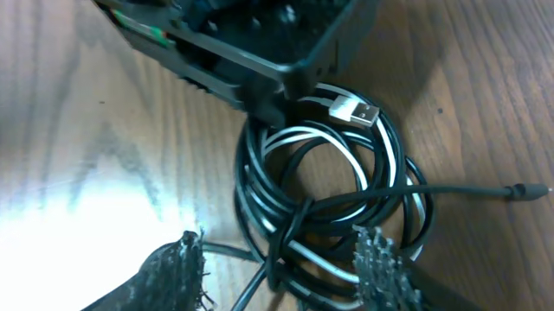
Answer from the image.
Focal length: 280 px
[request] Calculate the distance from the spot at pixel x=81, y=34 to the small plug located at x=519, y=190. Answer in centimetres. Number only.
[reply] 32
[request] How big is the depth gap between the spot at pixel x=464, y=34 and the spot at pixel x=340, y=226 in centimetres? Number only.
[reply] 5
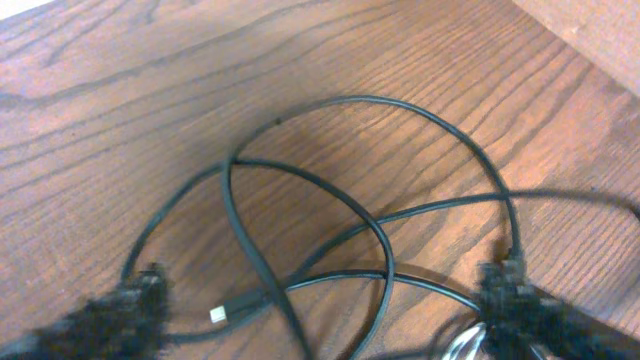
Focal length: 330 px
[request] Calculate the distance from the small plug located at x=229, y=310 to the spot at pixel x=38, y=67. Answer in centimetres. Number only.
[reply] 22
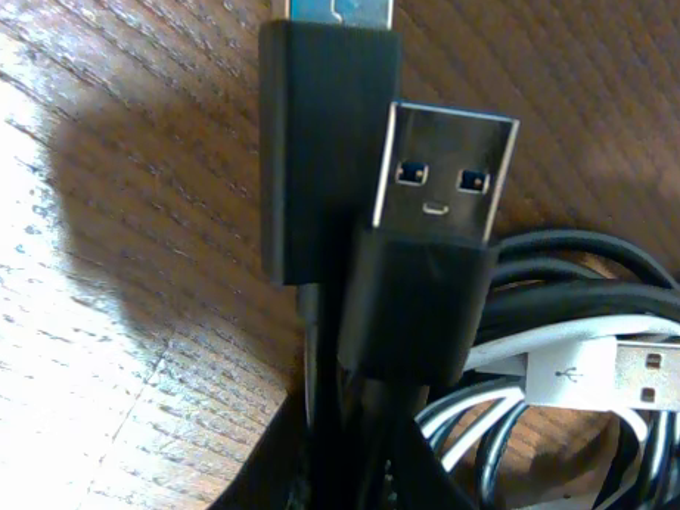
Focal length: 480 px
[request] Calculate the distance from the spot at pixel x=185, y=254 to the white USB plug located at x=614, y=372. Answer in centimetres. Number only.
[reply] 8
